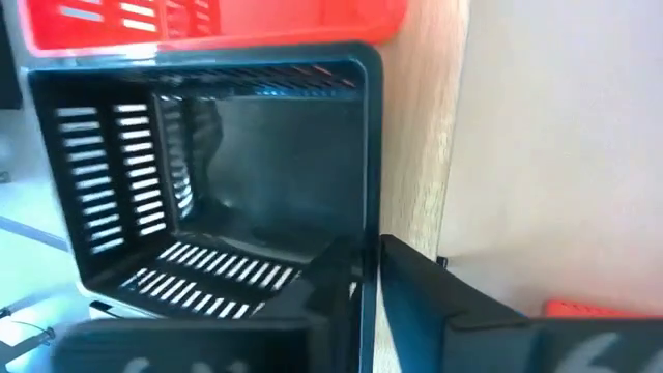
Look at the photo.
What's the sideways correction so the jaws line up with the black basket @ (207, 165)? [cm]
Left: 9.0 centimeters.
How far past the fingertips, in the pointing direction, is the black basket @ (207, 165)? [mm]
105 millimeters.
